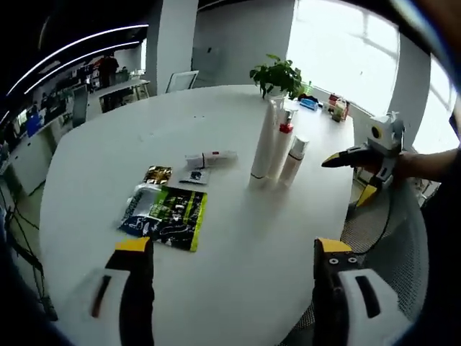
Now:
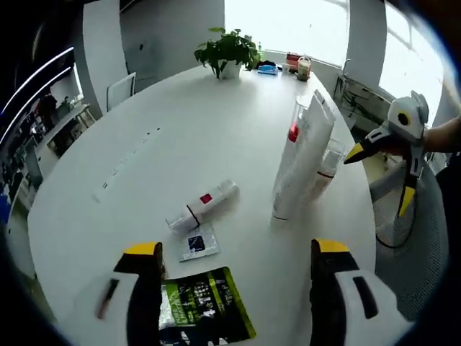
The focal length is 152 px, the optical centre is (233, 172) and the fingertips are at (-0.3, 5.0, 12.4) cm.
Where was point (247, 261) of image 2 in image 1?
[221, 196]
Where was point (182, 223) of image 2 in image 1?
[194, 159]
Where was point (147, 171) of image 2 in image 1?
[184, 135]
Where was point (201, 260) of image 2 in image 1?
[193, 184]
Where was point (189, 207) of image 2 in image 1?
[203, 154]
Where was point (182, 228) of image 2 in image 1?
[192, 164]
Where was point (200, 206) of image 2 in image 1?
[209, 154]
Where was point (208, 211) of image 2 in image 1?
[212, 159]
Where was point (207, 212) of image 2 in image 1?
[212, 159]
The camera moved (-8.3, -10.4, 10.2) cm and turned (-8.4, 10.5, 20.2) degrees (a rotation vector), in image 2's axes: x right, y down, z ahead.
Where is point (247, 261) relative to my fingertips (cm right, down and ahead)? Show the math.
Same point in image 1: (221, 196)
Lens distortion: too large to triangulate
Depth ≈ 18.3 cm
Right of the camera ≈ 2.0 cm
Down from the camera ≈ 12.2 cm
From the fingertips = (right, down, depth) − fingertips = (2.0, 12.2, 18.3) − (-0.3, 5.0, 12.4) = (2.3, 7.2, 5.9) cm
Would the fingertips close on that exact spot? no
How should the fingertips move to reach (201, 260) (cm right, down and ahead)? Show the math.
Same point in image 1: (193, 184)
Lens distortion: too large to triangulate
Depth ≈ 18.4 cm
Right of the camera ≈ -4.5 cm
Down from the camera ≈ 12.3 cm
From the fingertips = (right, down, depth) − fingertips = (-4.5, 12.3, 18.4) − (-0.3, 5.0, 12.4) = (-4.2, 7.3, 6.0) cm
Would the fingertips close on that exact spot? no
